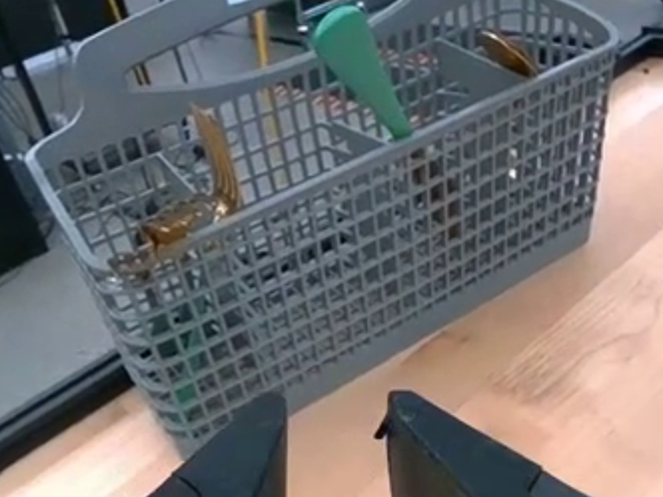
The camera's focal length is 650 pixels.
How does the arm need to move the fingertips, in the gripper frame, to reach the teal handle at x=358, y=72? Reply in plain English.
3.0 centimetres to the right, 5.9 centimetres up and 23.1 centimetres forward in the gripper frame.
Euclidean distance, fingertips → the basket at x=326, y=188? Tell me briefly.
Close to 21.0 centimetres.
